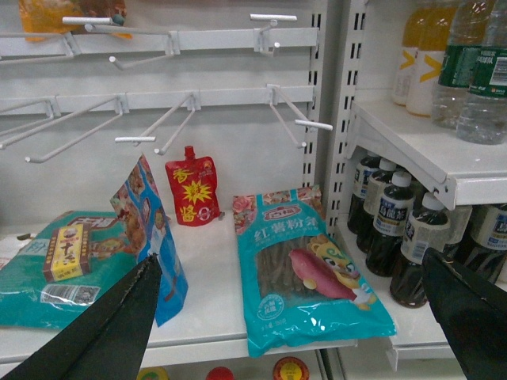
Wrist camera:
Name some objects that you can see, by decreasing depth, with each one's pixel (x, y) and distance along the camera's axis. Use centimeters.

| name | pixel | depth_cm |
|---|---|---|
| dark soda bottle | [367, 165] | 66.4 |
| red spouted pouch | [192, 180] | 65.3 |
| dark soda bottle | [378, 181] | 60.3 |
| white metal shelf hook | [192, 101] | 58.8 |
| dark soda bottle | [482, 249] | 54.5 |
| dark soda bottle | [396, 203] | 54.5 |
| white metal shelf hook | [171, 47] | 53.5 |
| white metal shelf hook | [71, 49] | 52.4 |
| dark soda bottle | [459, 217] | 52.3 |
| dark soda bottle | [428, 226] | 47.7 |
| teal noodle bag | [299, 288] | 47.3 |
| teal noodle bag | [26, 300] | 44.5 |
| clear plastic water bottle | [470, 21] | 41.5 |
| clear plastic water bottle | [482, 119] | 40.9 |
| blue snack bag | [138, 204] | 40.6 |

